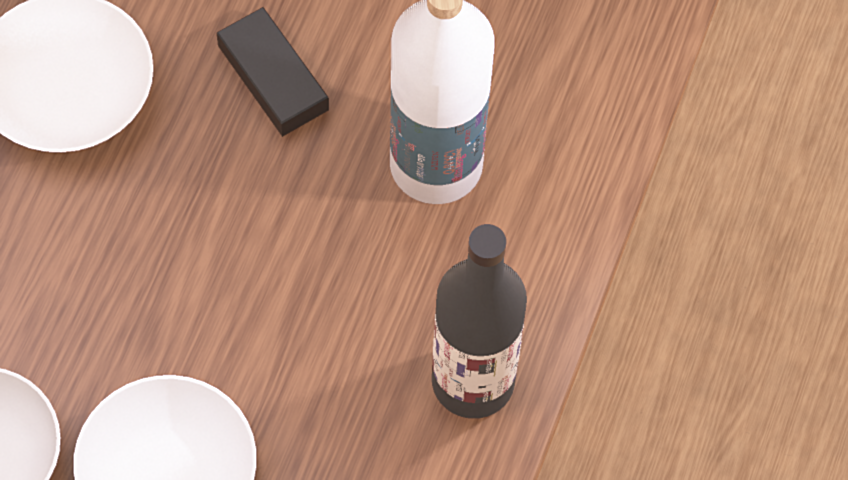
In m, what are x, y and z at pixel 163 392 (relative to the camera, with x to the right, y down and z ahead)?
(-0.232, 0.136, 2.162)

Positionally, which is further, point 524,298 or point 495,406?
point 495,406

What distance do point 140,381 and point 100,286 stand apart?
12.8cm

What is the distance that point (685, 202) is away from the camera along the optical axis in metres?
3.178

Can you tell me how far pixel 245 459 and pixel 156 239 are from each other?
0.246m

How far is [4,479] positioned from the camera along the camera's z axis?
84.76 inches

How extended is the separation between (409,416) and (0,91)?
1.649 ft

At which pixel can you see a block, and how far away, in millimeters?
(272, 71), 2300 millimeters

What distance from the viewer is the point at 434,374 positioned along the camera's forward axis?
2.162m

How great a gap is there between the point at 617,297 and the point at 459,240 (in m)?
0.886

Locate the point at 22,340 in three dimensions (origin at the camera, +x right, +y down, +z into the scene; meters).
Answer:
(-0.365, 0.091, 2.213)

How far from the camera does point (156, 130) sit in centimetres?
230.5

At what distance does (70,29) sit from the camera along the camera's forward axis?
7.651 ft

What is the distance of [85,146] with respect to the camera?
7.378ft

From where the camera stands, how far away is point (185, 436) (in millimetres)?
2172

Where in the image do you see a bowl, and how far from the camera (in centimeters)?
(70, 73), 232.4 centimeters

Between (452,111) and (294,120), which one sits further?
(294,120)

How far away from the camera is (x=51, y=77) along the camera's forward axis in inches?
91.41
